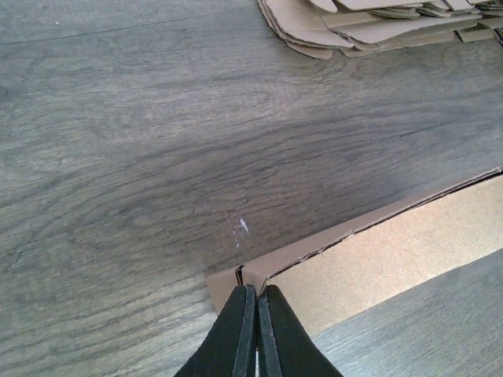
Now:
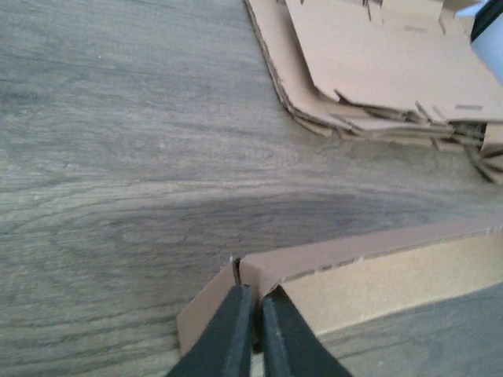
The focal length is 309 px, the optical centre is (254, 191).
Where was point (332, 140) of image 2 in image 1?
[333, 61]
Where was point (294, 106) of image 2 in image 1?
[285, 31]
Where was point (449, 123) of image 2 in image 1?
[475, 7]
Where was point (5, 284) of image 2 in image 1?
[44, 287]
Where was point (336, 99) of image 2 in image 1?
[334, 10]
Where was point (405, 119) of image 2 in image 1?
[420, 15]
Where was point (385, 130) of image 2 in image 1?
[395, 38]
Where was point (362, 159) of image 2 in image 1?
[370, 78]
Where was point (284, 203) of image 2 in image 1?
[287, 151]
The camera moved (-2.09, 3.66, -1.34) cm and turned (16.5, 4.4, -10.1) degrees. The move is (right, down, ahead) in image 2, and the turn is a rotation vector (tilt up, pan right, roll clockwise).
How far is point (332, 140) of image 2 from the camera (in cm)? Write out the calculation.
In image 1: (333, 61)
Lens distortion: small
With the camera's turn undone = (333, 61) rotated by (-16.5, -4.4, 10.1) degrees = (316, 170)
Shift in y = 170 - 140 = 30 px
Pixels from centre = 170 - 191 = -21 px
Depth = (focal length * move down - pixels from centre * move ahead) / shift = (309 * 3.66 - (-21) * (-1.34)) / 30 = (1130.94 - 28.14) / 30 = 1102.8 / 30 = 36.8 cm
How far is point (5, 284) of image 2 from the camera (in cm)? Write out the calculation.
In image 1: (44, 287)
Lens distortion: small
With the camera's turn undone = (44, 287) rotated by (-16.5, -4.4, 10.1) degrees = (-50, 356)
Shift in y = 356 - 284 = 72 px
Pixels from centre = 356 - 191 = 165 px
Depth = (focal length * move down - pixels from centre * move ahead) / shift = (309 * 3.66 - 165 * (-1.34)) / 72 = (1130.94 - (-221.1)) / 72 = 1352.04 / 72 = 18.8 cm
